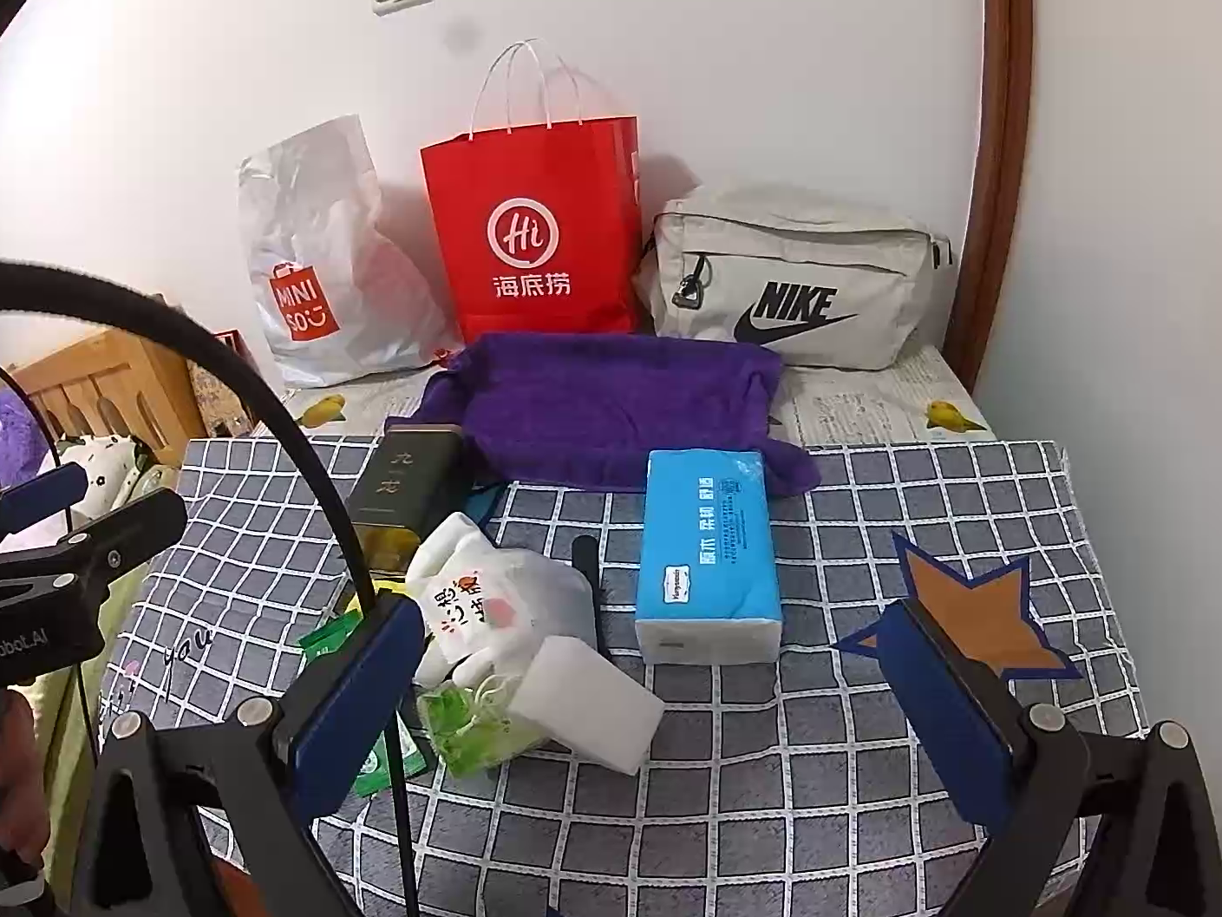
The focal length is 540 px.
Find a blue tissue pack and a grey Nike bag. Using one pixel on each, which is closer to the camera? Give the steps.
Blue tissue pack: at (709, 593), depth ≈ 30.8 cm
Grey Nike bag: at (825, 280), depth ≈ 55.7 cm
Compare the depths: 30.8 < 55.7
Answer: blue tissue pack
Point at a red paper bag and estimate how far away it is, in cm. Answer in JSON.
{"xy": [536, 214], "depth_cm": 54.2}
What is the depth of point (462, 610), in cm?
30.1
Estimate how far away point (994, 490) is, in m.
0.42
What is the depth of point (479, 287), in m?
0.61
